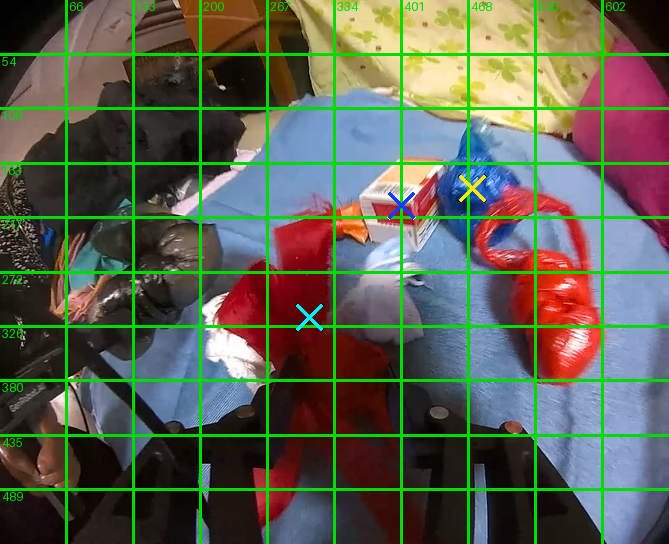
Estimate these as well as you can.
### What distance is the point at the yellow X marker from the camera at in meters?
The point at the yellow X marker has a depth from the camera of 0.152 m.

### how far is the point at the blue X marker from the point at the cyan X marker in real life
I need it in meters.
Taking depth into account, the point at the cyan X marker and the point at the blue X marker are 0.102 m apart.

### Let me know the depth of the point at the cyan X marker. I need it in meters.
The point at the cyan X marker appears at a camera distance of 0.120 m.

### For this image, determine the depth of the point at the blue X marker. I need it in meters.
The camera's distance to the point at the blue X marker comes out to 0.164 m.

